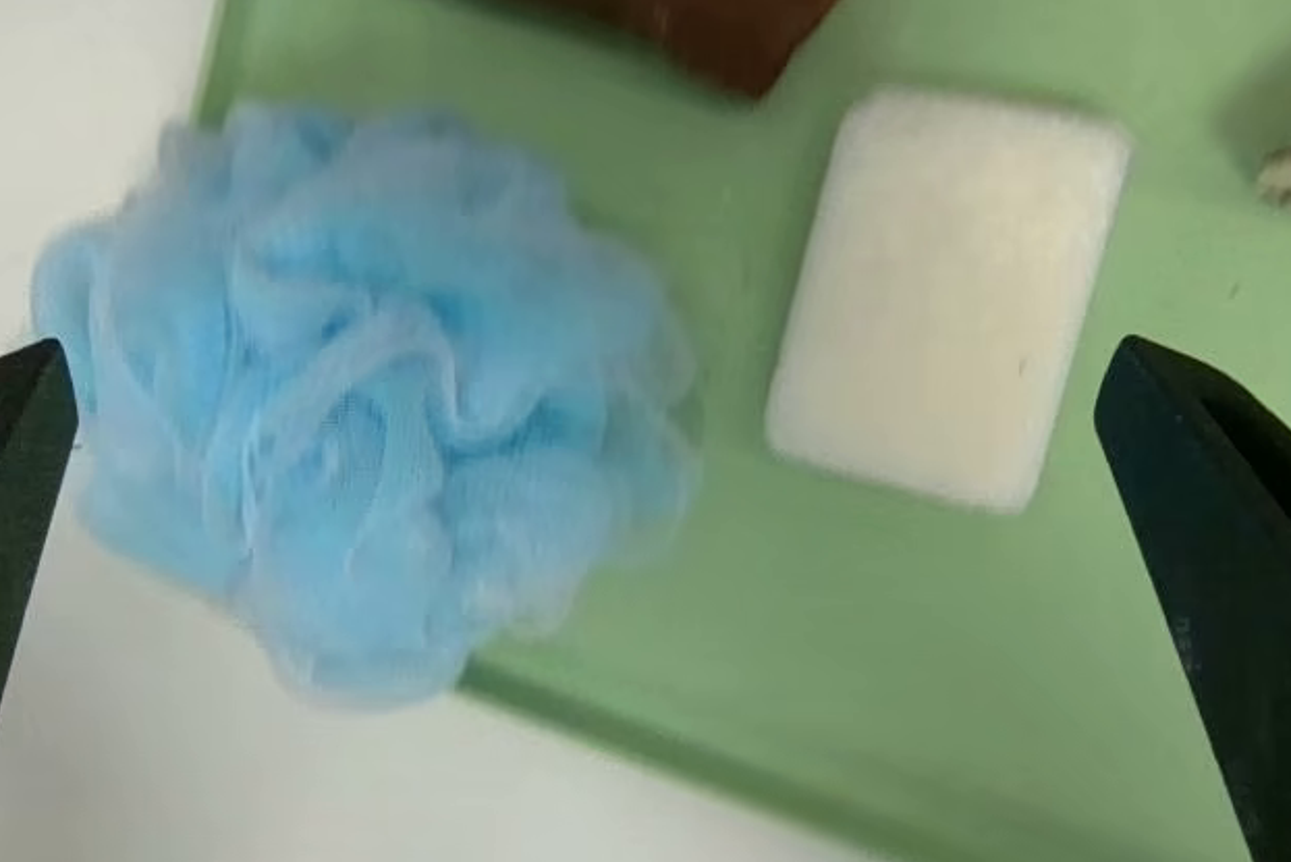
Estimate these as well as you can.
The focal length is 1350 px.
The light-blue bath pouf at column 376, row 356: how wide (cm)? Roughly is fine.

12

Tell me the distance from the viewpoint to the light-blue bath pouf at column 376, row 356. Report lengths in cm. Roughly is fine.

26

